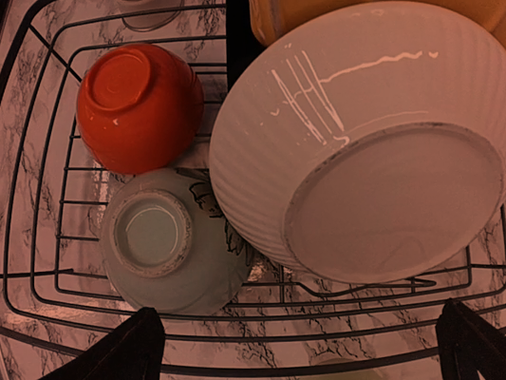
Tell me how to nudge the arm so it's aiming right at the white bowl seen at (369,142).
2.6 centimeters right, 4.0 centimeters up.
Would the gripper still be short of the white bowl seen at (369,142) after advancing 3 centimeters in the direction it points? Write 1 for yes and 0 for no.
1
